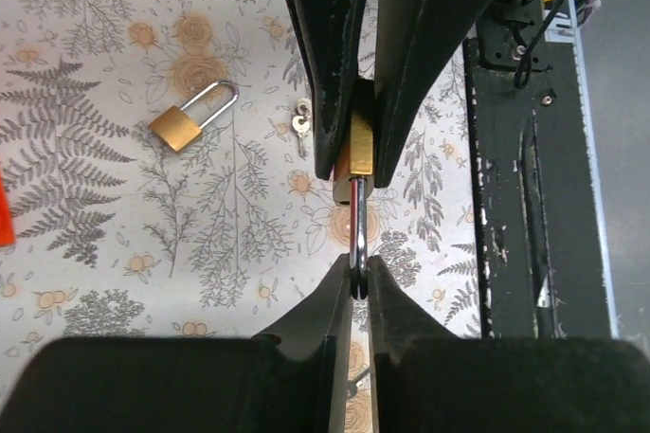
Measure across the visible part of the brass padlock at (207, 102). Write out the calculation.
Physical size ≈ 7.3 cm
Opposite edges: (162, 139), (232, 82)
Size in pixels = √((232 − 162)² + (139 − 82)²) = 90 px
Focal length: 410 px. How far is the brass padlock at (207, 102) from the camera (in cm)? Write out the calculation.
Distance = focal length × physical size / size in pixels = 410 × 7.3 / 90 = 33.3 cm
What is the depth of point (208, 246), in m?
0.31
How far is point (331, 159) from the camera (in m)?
0.13
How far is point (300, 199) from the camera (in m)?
0.33
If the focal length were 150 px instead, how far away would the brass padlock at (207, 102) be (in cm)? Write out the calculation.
Distance = focal length × physical size / size in pixels = 150 × 7.3 / 90 = 12.2 cm
